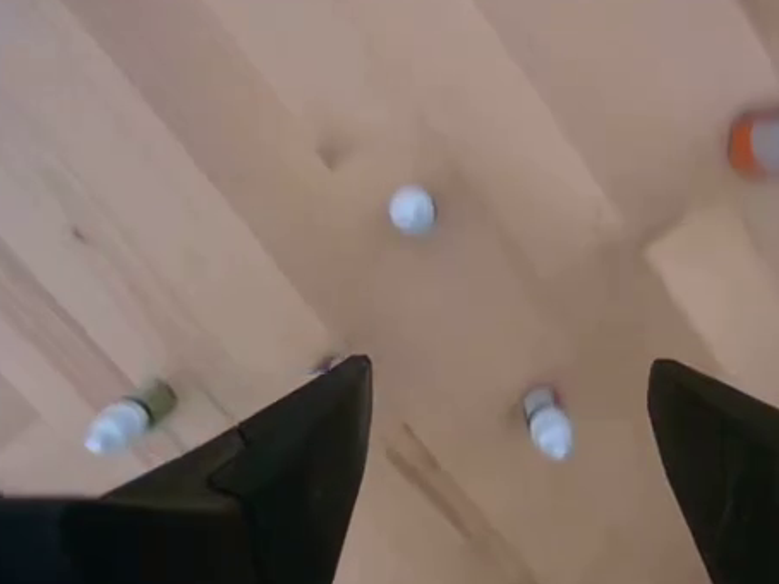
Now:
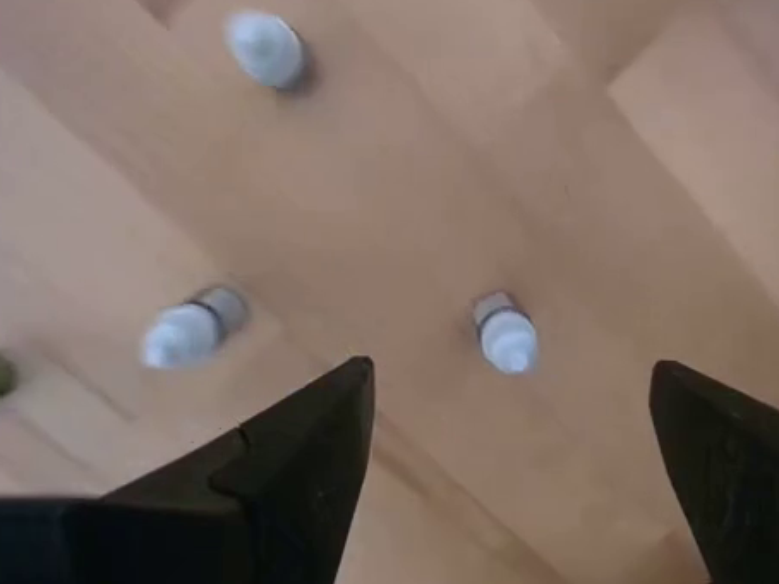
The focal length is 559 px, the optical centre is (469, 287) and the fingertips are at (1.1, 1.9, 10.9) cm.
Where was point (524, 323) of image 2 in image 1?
[564, 419]
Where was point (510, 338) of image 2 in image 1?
[554, 431]
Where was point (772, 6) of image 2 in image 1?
[776, 206]
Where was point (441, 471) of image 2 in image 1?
[482, 518]
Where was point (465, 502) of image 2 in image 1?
[497, 543]
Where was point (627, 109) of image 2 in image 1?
[658, 267]
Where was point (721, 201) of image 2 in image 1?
[724, 341]
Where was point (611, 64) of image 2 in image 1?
[649, 234]
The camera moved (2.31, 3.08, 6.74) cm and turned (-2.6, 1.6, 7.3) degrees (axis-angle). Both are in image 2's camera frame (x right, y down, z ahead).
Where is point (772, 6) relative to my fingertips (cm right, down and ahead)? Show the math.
In image 1: (776, 206)
Lens distortion: small
Corrected for the turn = (776, 206) rotated by (2.6, -1.6, -7.3) degrees = (744, 144)
Parallax in y = 144 - 6 = 138 px
Pixels from centre = 144 - 287 = -143 px
Depth = (focal length * move down - pixels from centre * move ahead) / parallax = (559 * 3.08 - (-143) * 6.74) / 138 = (1721.72 - (-963.82)) / 138 = 2685.54 / 138 = 19.5 cm
Right of the camera: about 10.8 cm
Down from the camera: about -10.0 cm
Offset = (right, down, depth) - fingertips = (10.8, -10.0, 19.5) - (1.1, 1.9, 10.9) = (9.7, -11.9, 8.6) cm
Between the fingers? no
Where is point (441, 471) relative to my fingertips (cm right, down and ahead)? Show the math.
In image 1: (482, 518)
Lens distortion: small
Corrected for the turn = (482, 518) rotated by (2.6, -1.6, -7.3) degrees = (493, 486)
Parallax in x = 493 - 441 = 52 px
Pixels from centre = 493 - 469 = 24 px
Depth = (focal length * move right - pixels from centre * move ahead) / parallax = (559 * 2.31 - 24 * 6.74) / 52 = (1291.29 - 161.76) / 52 = 1129.53 / 52 = 21.7 cm
Right of the camera = (x - centre x) * depth / focal length = (441 - 469) * 21.7 / 559 = -1.1 cm
Down from the camera = (y - centre y) * depth / focal length = (471 - 287) * 21.7 / 559 = 7.1 cm
Offset = (right, down, depth) - fingertips = (-1.1, 7.1, 21.7) - (1.1, 1.9, 10.9) = (-2.2, 5.2, 10.8) cm
Between the fingers? no
